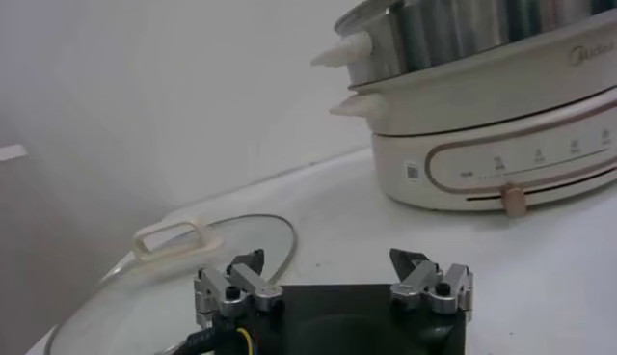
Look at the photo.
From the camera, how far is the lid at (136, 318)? 32.6 centimetres
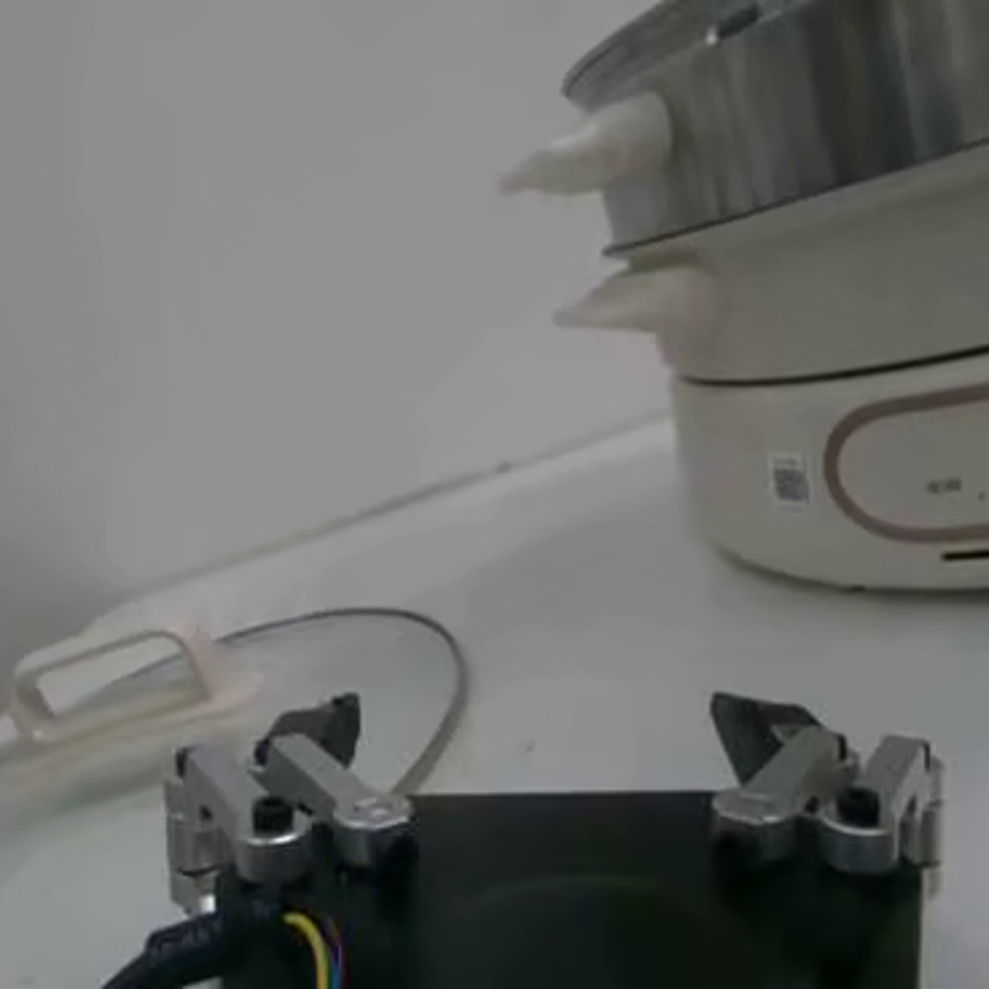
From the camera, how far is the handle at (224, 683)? 38.1 centimetres
